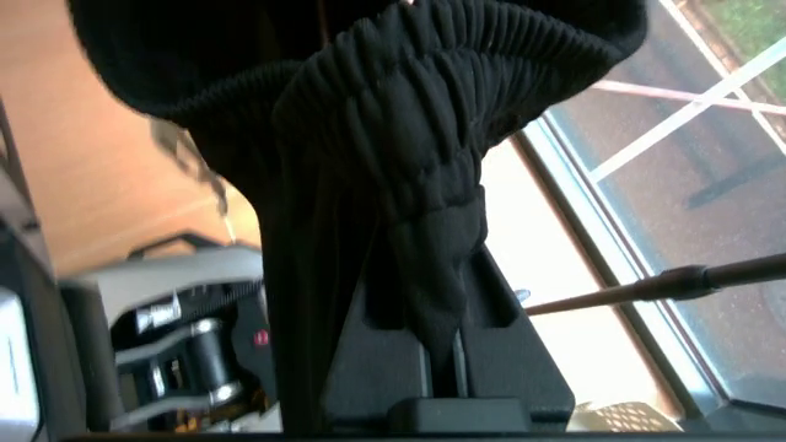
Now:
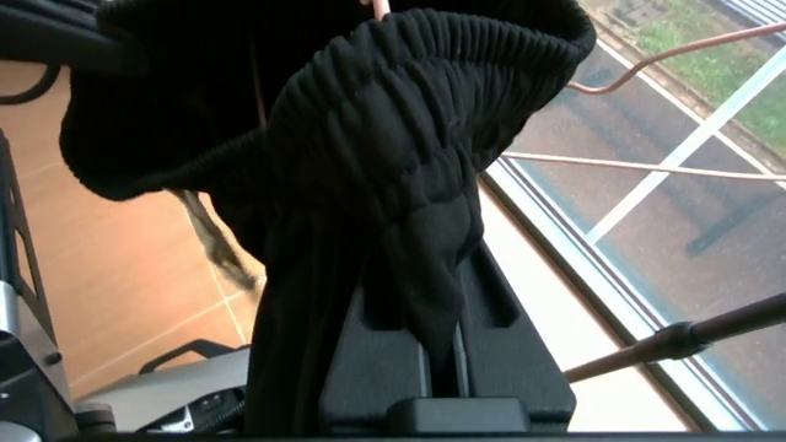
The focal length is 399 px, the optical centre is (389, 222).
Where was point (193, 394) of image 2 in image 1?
[181, 280]
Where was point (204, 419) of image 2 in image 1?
[192, 308]
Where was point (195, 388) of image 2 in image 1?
[183, 276]
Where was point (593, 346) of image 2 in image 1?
[575, 285]
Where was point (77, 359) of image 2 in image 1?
[63, 238]
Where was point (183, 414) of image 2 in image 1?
[172, 299]
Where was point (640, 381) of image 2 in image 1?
[612, 319]
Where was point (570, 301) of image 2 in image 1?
[562, 237]
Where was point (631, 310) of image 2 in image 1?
[620, 253]
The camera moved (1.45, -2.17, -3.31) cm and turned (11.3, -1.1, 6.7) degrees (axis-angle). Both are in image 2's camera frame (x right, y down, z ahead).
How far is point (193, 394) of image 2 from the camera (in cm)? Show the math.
Same point in image 1: (181, 280)
Lens distortion: small
With the camera's turn undone = (181, 280) rotated by (-11.3, 1.1, -6.7) degrees = (193, 388)
Parallax in y = 388 - 394 = -6 px, too small to triangulate
Depth by eye ≈ 86.6 cm
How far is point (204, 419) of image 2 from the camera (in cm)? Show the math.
Same point in image 1: (192, 308)
Lens distortion: small
With the camera's turn undone = (192, 308) rotated by (-11.3, 1.1, -6.7) degrees = (205, 418)
Parallax in x = 205 - 204 = 1 px, too small to triangulate
Depth by eye ≈ 86.6 cm
